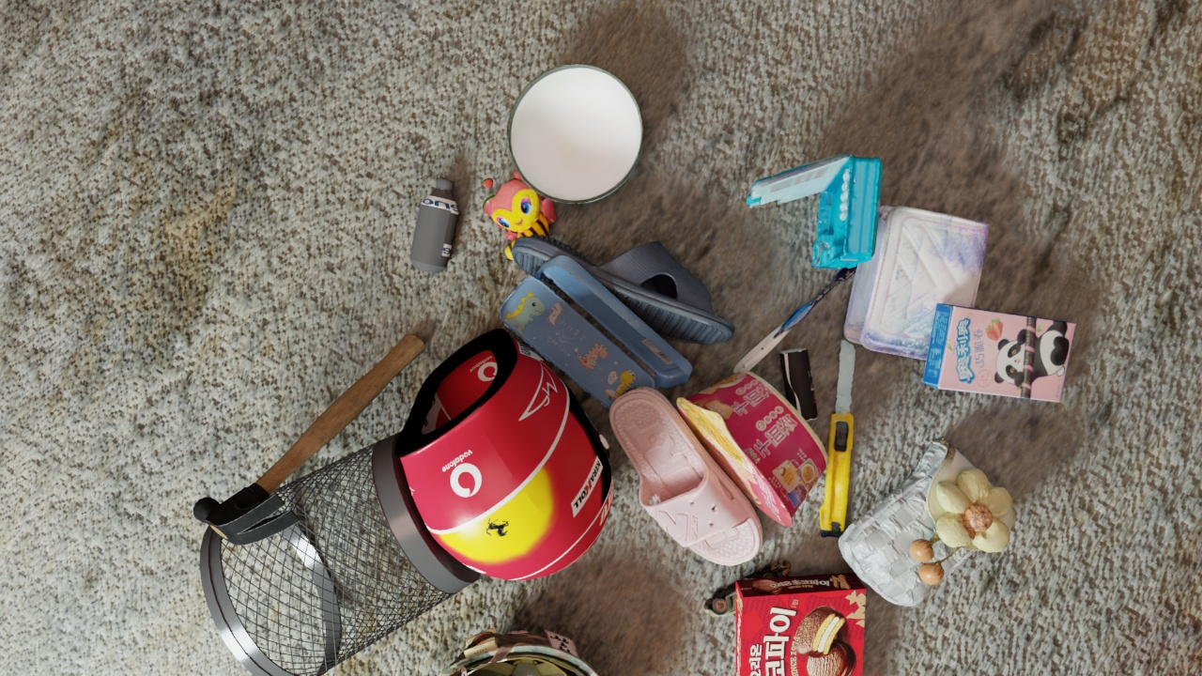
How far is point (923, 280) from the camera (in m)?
0.899
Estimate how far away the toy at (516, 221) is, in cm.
100.7
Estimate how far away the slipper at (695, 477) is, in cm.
96.1
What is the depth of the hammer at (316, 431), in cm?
96.2
